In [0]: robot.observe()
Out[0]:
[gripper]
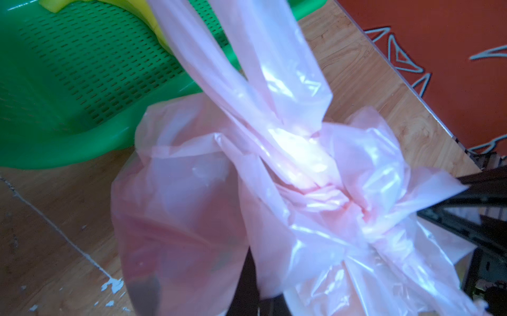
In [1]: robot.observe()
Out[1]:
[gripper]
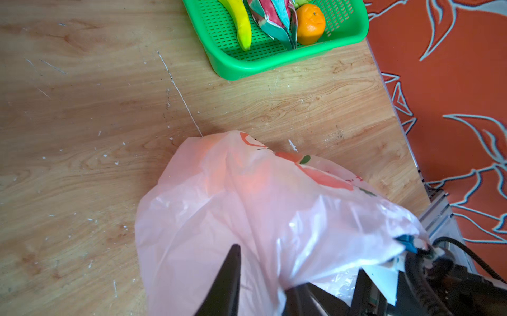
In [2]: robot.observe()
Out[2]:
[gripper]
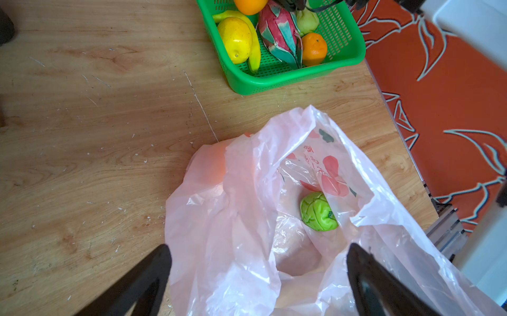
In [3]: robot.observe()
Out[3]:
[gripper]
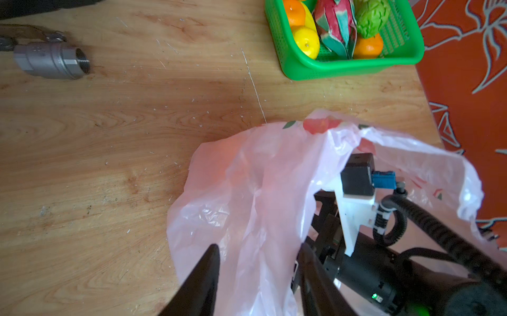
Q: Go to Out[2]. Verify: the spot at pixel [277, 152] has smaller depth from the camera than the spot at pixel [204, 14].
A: Yep
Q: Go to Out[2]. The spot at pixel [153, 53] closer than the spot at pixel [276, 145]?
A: Nope
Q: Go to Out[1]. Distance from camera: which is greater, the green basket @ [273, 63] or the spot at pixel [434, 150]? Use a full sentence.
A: Ranking the green basket @ [273, 63] and the spot at pixel [434, 150] by depth, the farther comes out as the spot at pixel [434, 150].
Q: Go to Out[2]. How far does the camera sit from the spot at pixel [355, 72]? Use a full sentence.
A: The image puts the spot at pixel [355, 72] at a depth of 0.559 m.
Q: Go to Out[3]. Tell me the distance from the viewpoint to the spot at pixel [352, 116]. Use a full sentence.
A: By my estimate, the spot at pixel [352, 116] is 0.438 m from the camera.
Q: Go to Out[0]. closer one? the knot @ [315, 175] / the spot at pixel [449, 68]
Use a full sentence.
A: When the knot @ [315, 175] and the spot at pixel [449, 68] are compared by distance to the camera, the closer is the knot @ [315, 175].
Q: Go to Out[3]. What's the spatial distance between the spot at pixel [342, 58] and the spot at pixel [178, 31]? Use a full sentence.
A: Measured in 3D, the distance from the spot at pixel [342, 58] to the spot at pixel [178, 31] is 0.374 m.
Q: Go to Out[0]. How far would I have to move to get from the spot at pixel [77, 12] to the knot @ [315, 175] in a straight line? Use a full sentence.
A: The straight-line distance between the spot at pixel [77, 12] and the knot @ [315, 175] is 0.331 m.
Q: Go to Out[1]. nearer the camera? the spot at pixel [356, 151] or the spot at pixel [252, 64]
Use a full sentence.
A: For the spot at pixel [356, 151] versus the spot at pixel [252, 64], closer to the camera is the spot at pixel [252, 64].
